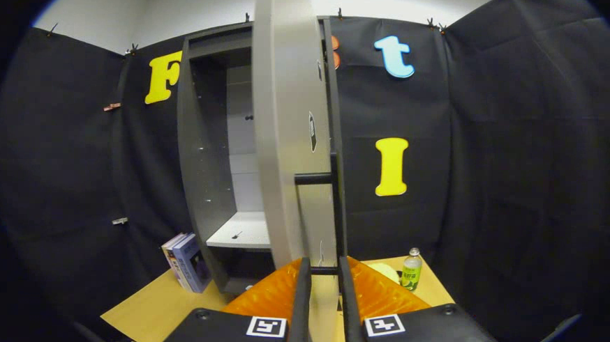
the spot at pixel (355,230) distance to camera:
101.4 cm
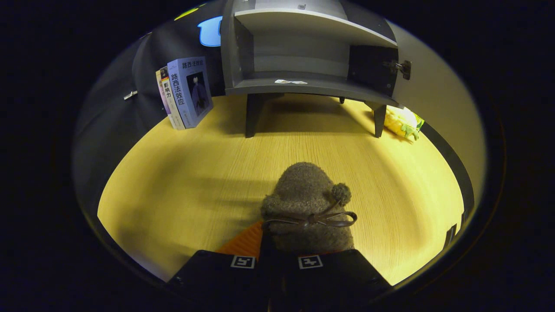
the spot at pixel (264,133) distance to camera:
30.9 cm
